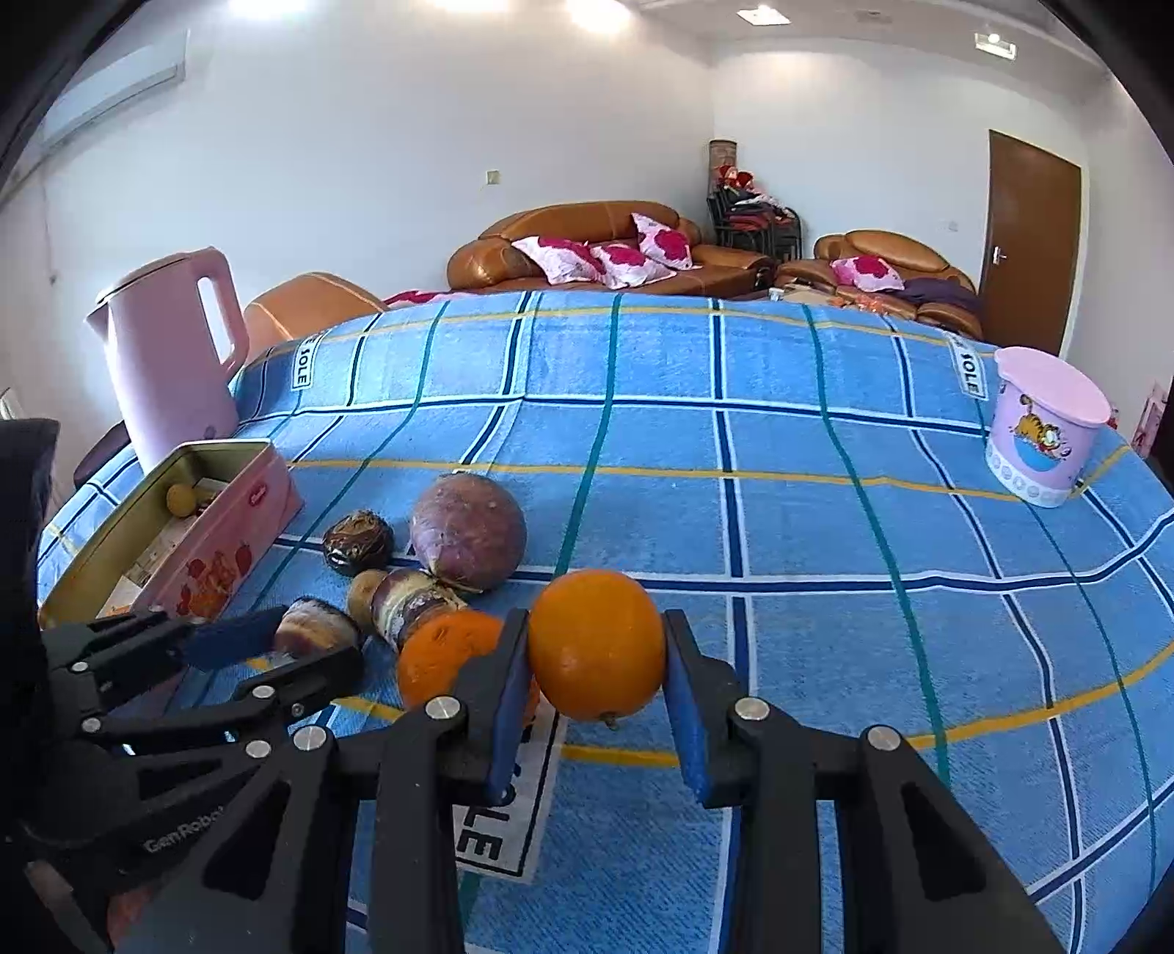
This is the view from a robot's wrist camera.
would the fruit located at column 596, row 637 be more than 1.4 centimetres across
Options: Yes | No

Yes

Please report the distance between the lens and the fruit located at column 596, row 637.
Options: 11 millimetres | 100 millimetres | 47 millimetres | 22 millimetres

100 millimetres

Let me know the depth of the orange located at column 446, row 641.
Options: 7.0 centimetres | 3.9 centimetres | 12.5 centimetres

12.5 centimetres

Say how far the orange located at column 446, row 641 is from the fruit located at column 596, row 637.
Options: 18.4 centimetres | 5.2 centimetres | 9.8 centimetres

5.2 centimetres

